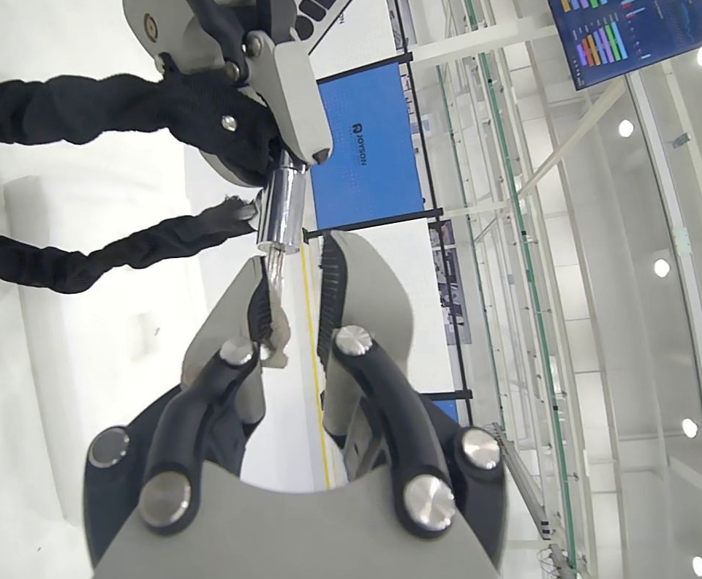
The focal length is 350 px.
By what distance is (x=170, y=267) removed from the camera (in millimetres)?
407

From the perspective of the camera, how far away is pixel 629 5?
216.7 centimetres

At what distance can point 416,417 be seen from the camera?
2.95 inches

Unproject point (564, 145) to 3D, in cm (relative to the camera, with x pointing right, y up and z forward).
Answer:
(244.2, 164.6, 403.9)

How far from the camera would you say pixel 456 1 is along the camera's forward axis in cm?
420.9

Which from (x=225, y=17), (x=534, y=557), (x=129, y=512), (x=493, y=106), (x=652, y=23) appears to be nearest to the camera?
(x=129, y=512)

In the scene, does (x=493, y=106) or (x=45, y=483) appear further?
(x=493, y=106)

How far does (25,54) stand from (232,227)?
0.321 m

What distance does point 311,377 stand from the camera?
110.84 inches

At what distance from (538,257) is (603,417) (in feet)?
7.262

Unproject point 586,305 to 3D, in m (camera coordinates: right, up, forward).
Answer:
(2.925, -0.191, 4.612)

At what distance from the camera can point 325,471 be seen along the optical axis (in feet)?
9.433

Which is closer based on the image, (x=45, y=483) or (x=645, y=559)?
(x=45, y=483)

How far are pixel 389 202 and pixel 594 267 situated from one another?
2.751m

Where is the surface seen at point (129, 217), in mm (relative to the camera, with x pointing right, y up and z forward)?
(-241, 77, 345)

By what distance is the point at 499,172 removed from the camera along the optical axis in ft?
15.460

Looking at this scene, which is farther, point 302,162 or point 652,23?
point 652,23

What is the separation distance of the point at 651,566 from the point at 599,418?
81.35 inches

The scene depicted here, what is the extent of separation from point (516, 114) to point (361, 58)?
2355 millimetres

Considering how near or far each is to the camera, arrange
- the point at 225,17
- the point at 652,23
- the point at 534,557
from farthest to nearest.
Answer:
the point at 534,557, the point at 652,23, the point at 225,17

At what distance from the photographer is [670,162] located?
302.3cm

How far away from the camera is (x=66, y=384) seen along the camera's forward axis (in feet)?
0.869

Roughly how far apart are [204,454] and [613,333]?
530.9cm
